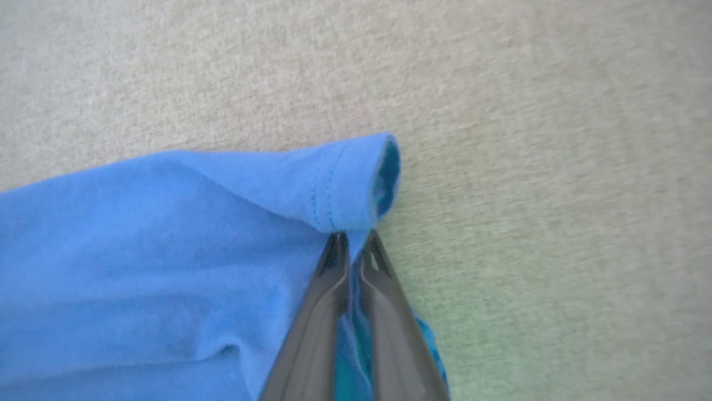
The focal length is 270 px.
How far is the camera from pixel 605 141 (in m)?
0.100

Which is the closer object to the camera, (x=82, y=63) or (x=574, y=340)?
(x=574, y=340)

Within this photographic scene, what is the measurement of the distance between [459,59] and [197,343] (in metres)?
0.152

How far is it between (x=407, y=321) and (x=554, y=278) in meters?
0.068

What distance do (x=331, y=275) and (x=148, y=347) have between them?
0.086 m

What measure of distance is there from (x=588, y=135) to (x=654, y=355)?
85mm

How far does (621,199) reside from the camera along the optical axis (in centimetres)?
9.8

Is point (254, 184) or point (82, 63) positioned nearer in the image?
point (254, 184)

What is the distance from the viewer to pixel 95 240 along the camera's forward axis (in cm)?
11.1

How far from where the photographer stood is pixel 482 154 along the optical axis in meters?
0.104

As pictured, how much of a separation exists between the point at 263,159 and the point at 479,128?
0.267 ft

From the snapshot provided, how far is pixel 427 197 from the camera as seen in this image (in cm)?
10.5

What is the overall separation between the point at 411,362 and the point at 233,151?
9.5 cm

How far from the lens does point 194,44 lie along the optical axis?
0.403ft

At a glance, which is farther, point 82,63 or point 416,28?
point 82,63

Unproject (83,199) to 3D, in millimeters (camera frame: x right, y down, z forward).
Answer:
(-121, -10, 117)

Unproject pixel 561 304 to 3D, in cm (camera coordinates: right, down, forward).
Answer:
(7.5, 3.0, 9.8)

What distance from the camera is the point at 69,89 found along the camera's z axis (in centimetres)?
13.0

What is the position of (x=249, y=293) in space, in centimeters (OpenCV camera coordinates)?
(-4.1, 2.8, 10.4)

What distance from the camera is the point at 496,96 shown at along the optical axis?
0.105 m

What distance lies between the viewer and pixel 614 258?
9.7 centimetres
